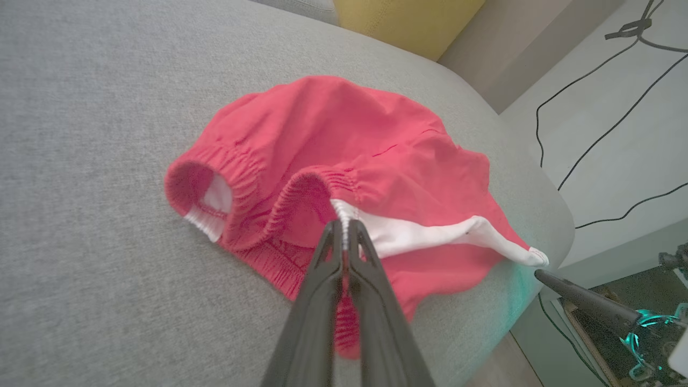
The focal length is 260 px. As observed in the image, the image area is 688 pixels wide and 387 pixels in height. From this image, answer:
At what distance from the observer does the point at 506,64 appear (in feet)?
2.122

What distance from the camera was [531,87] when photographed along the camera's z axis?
0.830m

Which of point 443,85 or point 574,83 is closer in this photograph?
point 443,85

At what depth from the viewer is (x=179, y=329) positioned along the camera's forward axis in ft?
0.385

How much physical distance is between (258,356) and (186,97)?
169mm

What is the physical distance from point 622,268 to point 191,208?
97.6 cm

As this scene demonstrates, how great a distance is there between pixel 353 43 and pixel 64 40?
1.016ft

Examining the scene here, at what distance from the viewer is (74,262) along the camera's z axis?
4.30 inches

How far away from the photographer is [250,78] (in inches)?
8.80

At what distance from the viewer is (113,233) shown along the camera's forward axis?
0.121m

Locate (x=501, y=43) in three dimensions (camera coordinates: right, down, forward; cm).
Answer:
(39.5, -35.4, 63.9)

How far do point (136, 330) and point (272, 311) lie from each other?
0.197ft

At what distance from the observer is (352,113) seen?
194 mm

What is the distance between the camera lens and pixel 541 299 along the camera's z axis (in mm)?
706

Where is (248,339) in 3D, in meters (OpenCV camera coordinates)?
(-0.047, 0.076, 0.130)

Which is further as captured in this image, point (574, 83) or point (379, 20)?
point (574, 83)
